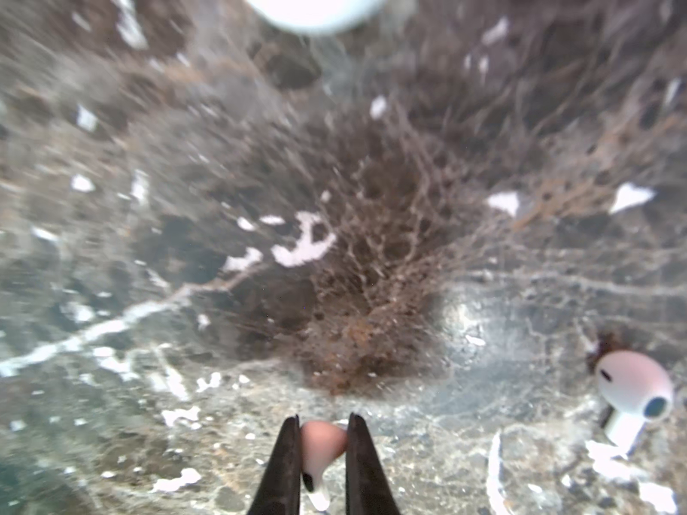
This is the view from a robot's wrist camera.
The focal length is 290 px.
Estimate how far from the lens the surface at x=351, y=492 is. Don't use digits. Answer: six centimetres
Let me know whether the small whitish plastic earbud at x=320, y=443 is farther from the camera than 4 centimetres. Answer: yes
How far do you reckon the small whitish plastic earbud at x=320, y=443 is from the surface at x=180, y=130? Don't use digits. Answer: ten centimetres
Identify whichever of the surface at x=639, y=222 and the surface at x=37, y=373 lies farther from the camera. Answer: the surface at x=37, y=373
